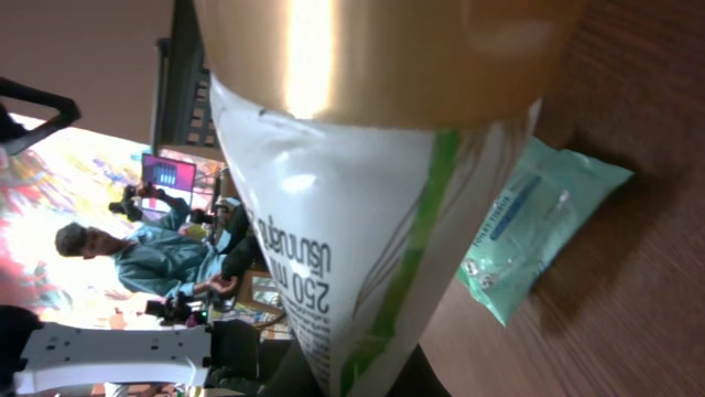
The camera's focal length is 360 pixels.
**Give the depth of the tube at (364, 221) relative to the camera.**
About 2.3 in

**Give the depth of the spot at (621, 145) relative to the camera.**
About 8.6 in

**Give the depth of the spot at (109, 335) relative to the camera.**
About 17.1 in

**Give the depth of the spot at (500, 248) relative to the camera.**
About 9.5 in

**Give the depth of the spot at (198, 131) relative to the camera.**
About 18.2 in

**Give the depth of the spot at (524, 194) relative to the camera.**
About 9.0 in

